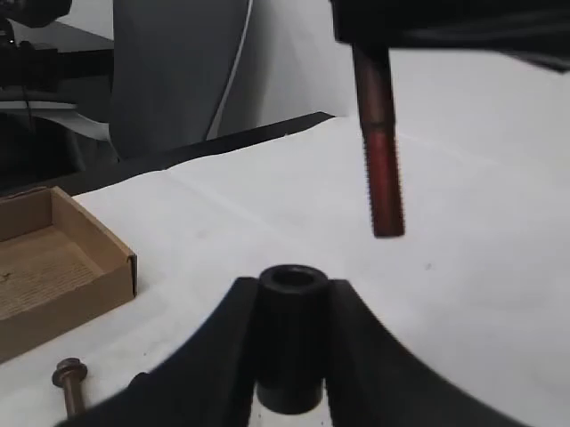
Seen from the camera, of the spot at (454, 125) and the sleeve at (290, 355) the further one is the spot at (454, 125).
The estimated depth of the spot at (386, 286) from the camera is 393 mm.
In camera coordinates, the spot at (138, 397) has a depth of 65 mm.
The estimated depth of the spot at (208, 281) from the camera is 386 mm.
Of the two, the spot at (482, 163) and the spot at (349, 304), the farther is the spot at (482, 163).
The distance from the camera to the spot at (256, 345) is 110 mm.
